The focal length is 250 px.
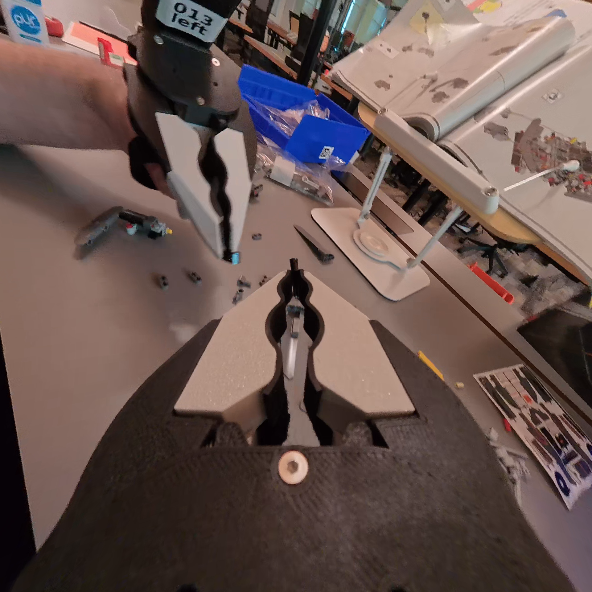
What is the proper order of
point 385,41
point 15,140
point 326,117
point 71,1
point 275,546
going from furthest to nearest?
point 71,1
point 326,117
point 385,41
point 15,140
point 275,546

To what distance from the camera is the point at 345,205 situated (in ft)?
1.786

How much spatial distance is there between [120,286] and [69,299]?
3.6 centimetres

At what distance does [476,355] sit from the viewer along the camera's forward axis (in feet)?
1.259

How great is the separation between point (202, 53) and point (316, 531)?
0.906 feet

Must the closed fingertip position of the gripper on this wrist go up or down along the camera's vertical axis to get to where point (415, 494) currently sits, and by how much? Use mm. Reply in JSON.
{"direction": "down", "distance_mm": 52}

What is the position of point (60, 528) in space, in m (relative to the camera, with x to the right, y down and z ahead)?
(-0.042, 0.042, 0.045)

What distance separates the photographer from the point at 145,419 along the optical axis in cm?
6.1

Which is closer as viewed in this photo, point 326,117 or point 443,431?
point 443,431

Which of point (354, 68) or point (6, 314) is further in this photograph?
point (354, 68)

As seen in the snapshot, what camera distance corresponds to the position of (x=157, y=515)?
43 mm

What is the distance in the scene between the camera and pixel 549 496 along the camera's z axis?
268mm

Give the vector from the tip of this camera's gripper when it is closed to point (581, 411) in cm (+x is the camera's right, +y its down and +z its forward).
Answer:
(46.4, 20.2, 25.2)

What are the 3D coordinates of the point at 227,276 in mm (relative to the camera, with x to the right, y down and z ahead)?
(-78, -23, 283)

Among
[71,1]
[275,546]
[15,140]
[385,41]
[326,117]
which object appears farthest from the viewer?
[71,1]

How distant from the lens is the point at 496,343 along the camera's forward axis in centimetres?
42.8

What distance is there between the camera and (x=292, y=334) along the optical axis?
262mm

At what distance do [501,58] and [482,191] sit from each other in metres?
0.181

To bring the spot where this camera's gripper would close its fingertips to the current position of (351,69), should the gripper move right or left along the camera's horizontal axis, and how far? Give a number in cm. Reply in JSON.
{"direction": "right", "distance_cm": 9.0}

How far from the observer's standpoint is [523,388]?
0.376 m

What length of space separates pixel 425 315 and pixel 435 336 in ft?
0.130

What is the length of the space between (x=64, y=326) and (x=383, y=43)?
1.885 feet

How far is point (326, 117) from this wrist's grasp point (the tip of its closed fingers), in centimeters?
58.3

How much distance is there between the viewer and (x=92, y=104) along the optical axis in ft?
0.763

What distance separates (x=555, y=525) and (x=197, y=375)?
39.6 centimetres

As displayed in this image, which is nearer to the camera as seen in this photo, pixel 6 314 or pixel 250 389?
pixel 250 389

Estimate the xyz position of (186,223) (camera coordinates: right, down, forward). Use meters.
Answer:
(-0.137, -0.090, 0.310)
